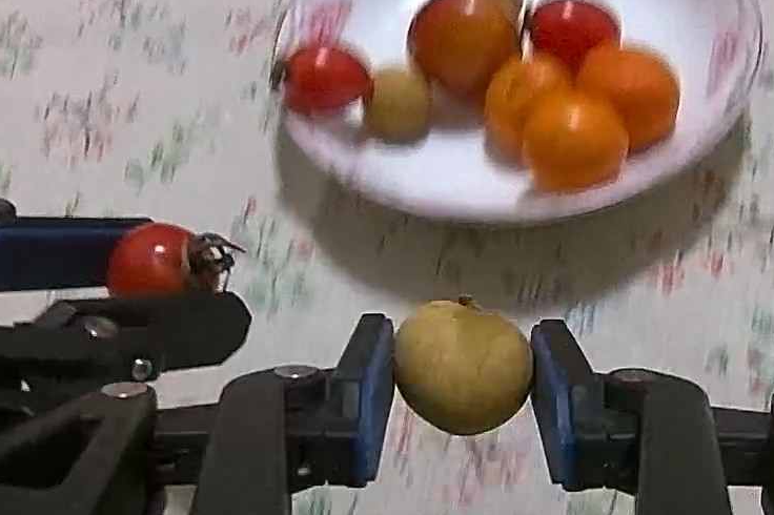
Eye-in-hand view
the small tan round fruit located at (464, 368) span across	26mm
